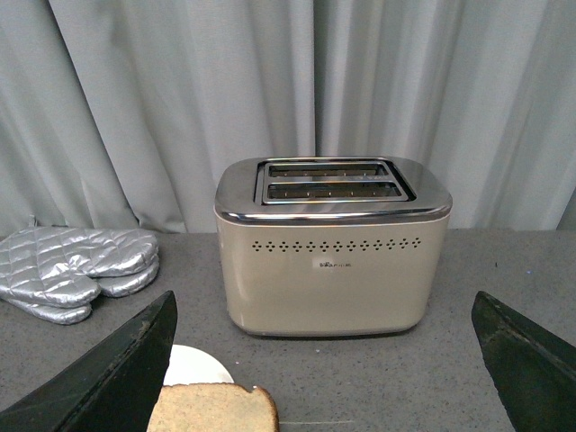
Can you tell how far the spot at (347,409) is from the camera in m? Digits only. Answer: 0.361
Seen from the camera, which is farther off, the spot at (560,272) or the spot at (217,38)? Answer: spot at (560,272)
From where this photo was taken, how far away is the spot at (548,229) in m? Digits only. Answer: 0.650
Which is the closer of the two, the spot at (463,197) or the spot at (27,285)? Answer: spot at (27,285)
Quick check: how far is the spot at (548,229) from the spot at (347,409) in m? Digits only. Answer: 0.536
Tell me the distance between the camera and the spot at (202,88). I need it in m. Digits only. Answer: 0.501
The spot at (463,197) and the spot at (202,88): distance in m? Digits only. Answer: 0.476
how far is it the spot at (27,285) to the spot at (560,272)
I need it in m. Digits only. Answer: 0.769
